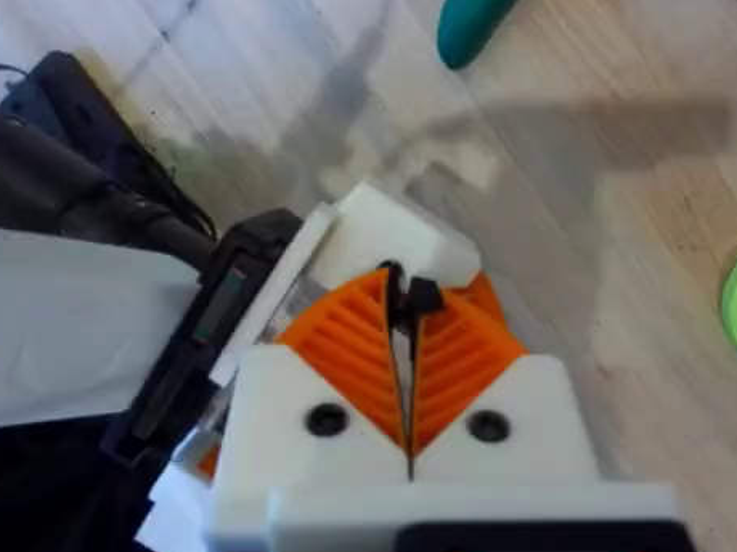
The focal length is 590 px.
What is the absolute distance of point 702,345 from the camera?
35.6 centimetres

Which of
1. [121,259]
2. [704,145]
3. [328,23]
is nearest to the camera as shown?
[121,259]

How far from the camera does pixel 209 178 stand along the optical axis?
1.309 ft

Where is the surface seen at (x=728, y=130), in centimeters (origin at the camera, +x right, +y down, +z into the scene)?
(20.5, -8.3, 32.4)

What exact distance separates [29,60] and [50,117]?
0.144 ft

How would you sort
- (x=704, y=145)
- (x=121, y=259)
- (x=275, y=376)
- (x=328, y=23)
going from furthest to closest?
1. (x=328, y=23)
2. (x=704, y=145)
3. (x=121, y=259)
4. (x=275, y=376)

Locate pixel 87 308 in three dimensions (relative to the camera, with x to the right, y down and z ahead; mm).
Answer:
(-83, 10, 178)

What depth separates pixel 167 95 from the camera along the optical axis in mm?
391

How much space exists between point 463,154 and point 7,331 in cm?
26.6

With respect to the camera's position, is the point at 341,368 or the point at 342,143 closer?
the point at 341,368

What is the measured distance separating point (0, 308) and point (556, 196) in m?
0.293

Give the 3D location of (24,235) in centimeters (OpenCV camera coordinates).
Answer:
(-9.7, -1.2, 17.1)

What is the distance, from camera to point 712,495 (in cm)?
37.9

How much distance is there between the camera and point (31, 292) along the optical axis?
16.4 cm

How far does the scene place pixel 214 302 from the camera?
0.199 meters

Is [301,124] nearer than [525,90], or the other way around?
[525,90]

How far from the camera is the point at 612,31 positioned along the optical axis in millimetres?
324

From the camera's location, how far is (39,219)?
0.700ft

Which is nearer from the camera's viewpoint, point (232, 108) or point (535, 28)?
point (535, 28)

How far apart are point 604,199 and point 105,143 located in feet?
1.062

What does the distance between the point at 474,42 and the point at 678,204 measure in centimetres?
15.3

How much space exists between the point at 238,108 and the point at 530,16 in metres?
0.189

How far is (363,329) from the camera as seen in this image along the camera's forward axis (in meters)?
0.170
